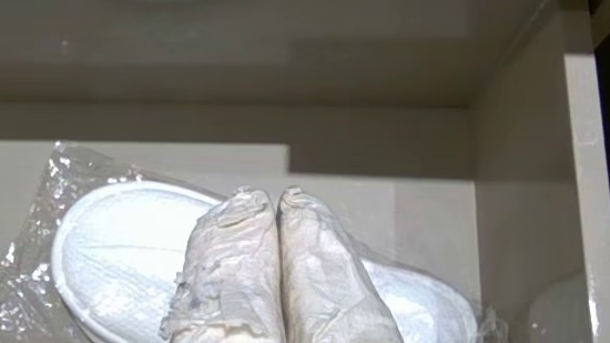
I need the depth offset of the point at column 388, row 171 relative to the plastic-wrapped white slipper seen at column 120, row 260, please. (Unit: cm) 8.0
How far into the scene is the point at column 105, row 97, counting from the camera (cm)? 51.6
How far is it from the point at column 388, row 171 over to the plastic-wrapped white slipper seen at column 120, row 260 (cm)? 20.2
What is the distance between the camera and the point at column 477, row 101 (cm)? 52.7
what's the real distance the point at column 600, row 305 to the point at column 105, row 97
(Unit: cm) 34.9
